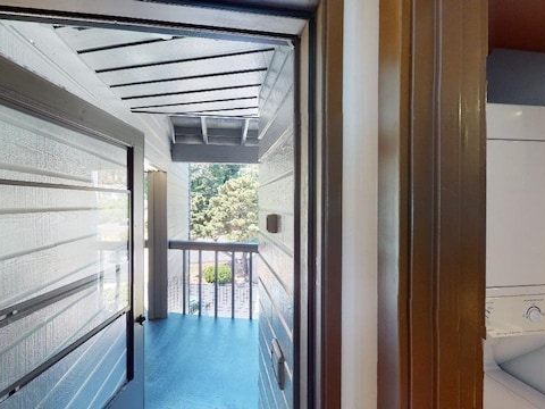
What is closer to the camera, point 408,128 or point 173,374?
point 408,128

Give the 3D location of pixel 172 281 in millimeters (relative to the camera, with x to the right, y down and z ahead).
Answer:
(-1499, 1136, 4212)

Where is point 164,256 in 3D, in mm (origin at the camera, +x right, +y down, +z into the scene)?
(-1450, 688, 3771)

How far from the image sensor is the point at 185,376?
8.41ft

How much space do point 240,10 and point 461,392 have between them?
0.89 metres

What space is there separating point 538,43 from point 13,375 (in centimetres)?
224

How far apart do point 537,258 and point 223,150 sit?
4069mm

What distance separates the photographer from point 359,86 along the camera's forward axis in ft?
1.98

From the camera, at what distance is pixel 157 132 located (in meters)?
3.56

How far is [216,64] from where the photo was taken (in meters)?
1.45

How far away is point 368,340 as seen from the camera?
0.59 m

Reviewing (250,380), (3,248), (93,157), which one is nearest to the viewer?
(3,248)

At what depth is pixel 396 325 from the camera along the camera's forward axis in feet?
1.71

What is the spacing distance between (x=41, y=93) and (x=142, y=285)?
4.34 ft

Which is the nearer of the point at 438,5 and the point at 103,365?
the point at 438,5

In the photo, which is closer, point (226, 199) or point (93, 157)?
point (93, 157)

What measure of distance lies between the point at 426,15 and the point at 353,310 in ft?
1.79

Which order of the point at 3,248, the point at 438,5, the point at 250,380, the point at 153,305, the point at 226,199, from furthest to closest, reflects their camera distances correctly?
1. the point at 226,199
2. the point at 153,305
3. the point at 250,380
4. the point at 3,248
5. the point at 438,5

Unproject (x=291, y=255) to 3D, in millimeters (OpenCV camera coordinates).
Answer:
(53, 153, 890)

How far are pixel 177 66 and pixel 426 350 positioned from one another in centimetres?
157

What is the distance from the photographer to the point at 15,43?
1.10 meters

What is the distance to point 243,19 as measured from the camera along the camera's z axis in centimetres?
73

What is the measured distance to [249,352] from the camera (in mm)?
2989
